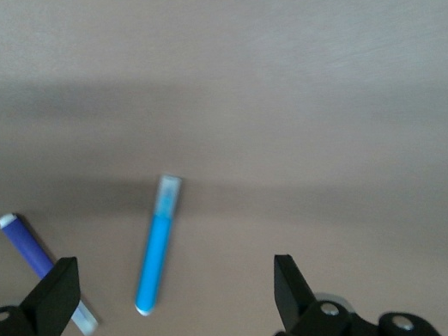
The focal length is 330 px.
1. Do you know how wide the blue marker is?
Approximately 19 millimetres.
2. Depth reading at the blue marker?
Approximately 286 millimetres.
